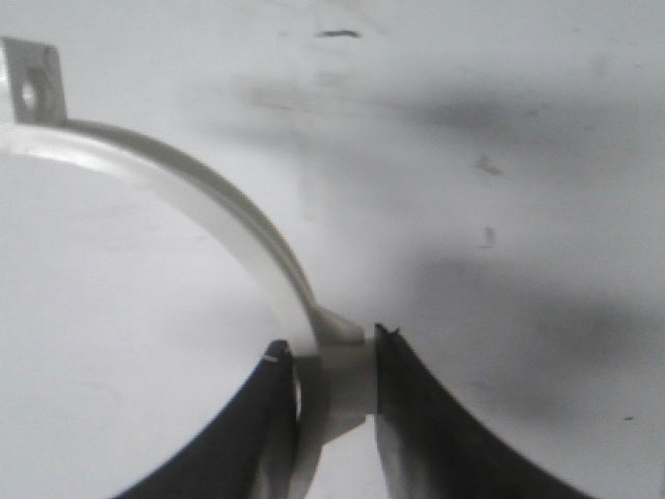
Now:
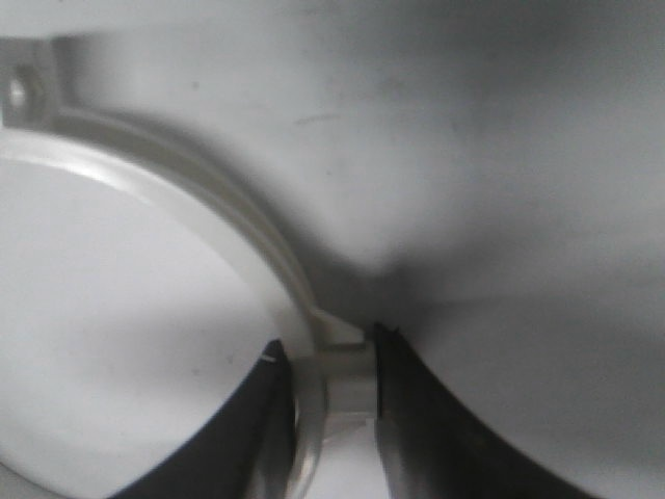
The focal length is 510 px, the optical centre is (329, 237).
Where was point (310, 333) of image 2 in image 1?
moved
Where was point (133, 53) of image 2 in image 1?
out of view
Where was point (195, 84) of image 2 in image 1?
out of view
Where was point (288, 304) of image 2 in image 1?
moved
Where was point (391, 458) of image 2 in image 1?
on the gripper
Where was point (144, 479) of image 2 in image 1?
on the gripper
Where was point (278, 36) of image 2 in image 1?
out of view
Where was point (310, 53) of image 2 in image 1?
out of view
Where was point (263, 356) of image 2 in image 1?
on the gripper
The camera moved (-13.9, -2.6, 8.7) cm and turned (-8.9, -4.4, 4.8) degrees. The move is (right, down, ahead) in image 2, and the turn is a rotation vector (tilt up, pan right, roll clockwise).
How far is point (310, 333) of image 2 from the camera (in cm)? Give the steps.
In image 1: it moved, so can't triangulate
Estimated depth ≈ 11.5 cm
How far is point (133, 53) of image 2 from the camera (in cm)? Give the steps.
In image 1: out of view, so can't triangulate
Estimated depth ≈ 11.5 cm
